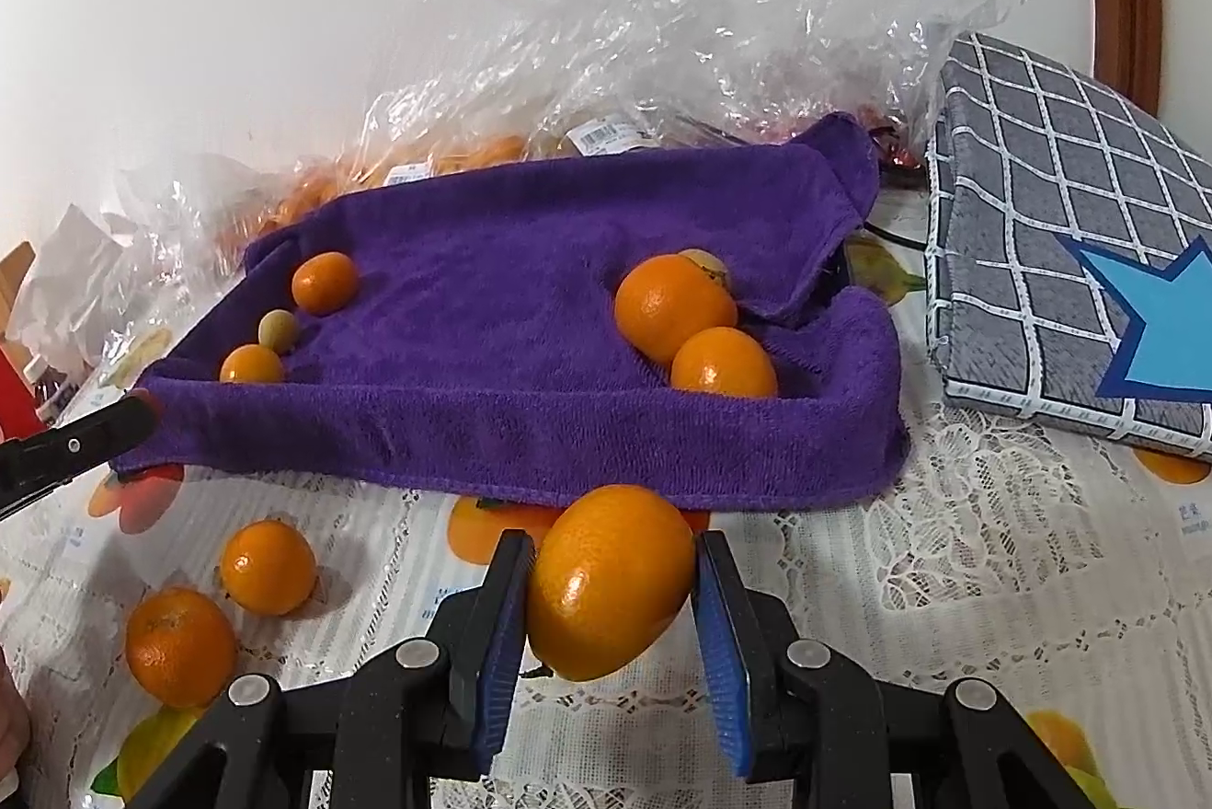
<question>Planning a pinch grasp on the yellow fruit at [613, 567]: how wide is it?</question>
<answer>0.029 m</answer>
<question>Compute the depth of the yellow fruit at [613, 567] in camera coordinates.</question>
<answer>0.100 m</answer>
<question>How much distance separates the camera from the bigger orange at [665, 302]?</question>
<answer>0.184 m</answer>
